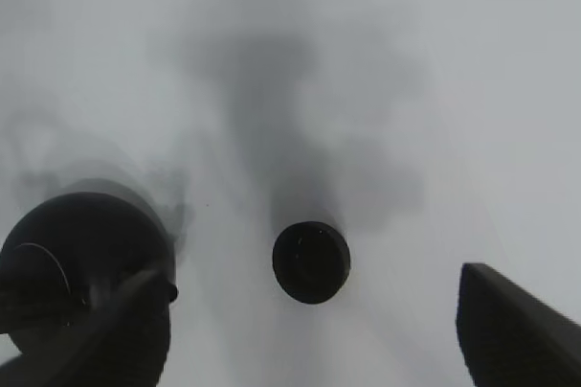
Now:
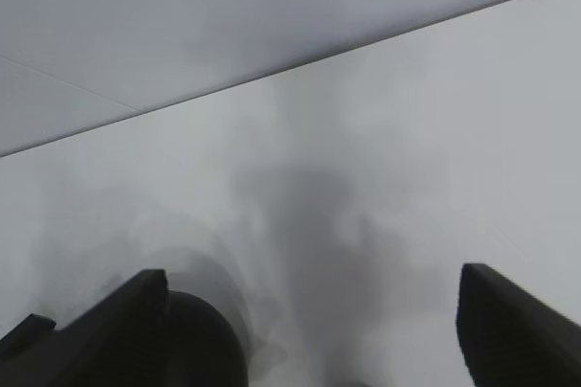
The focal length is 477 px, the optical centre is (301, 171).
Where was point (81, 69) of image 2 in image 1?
out of view
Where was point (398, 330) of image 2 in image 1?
[347, 158]
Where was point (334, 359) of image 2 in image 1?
[282, 191]
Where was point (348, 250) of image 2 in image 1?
[295, 79]
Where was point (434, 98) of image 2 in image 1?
out of view
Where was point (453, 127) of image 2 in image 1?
out of view
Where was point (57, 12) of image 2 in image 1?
out of view
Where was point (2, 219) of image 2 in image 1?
out of view
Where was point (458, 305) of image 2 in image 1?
on the gripper
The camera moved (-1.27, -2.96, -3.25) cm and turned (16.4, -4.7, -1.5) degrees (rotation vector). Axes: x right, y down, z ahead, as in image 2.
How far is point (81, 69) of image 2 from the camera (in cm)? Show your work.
In image 1: out of view, so can't triangulate
Depth by eye ≈ 47.9 cm
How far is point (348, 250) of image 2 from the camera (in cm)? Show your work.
In image 1: (295, 79)
Lens distortion: small
Without the rotation = (295, 79) rotated by (-16.4, 4.7, 1.5) degrees = (335, 217)
Parallax in y = 217 - 250 = -33 px
Pixels from centre = 217 - 171 = 46 px
Depth = (focal length × move down - pixels from centre × move ahead) / parallax = (477 × (-2.96) - 46 × (-3.25)) / (-33) = (-1411.92 - (-149.5)) / (-33) = -1262.42 / (-33) = 38.3 cm
